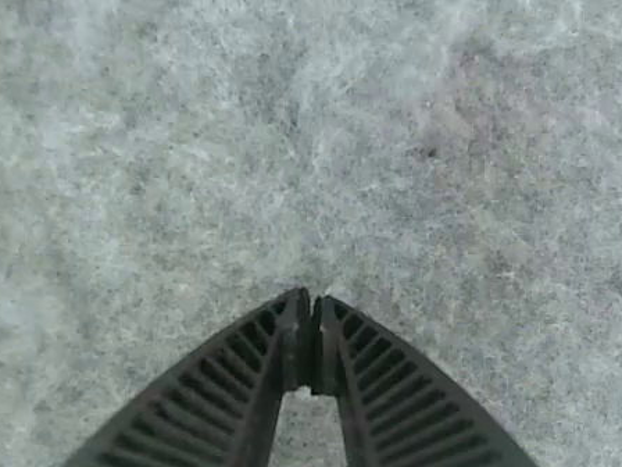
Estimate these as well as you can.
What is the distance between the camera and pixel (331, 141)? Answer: Approximately 14.7 cm.
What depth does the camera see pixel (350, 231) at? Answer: Approximately 14.7 cm.
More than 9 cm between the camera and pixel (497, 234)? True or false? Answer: True.
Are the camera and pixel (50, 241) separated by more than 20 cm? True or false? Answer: False.
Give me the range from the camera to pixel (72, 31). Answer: Approximately 13.8 cm.
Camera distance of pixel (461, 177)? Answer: Approximately 15.3 cm.
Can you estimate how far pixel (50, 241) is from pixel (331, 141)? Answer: Approximately 6.4 cm.
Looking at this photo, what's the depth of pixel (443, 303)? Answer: Approximately 15.0 cm.
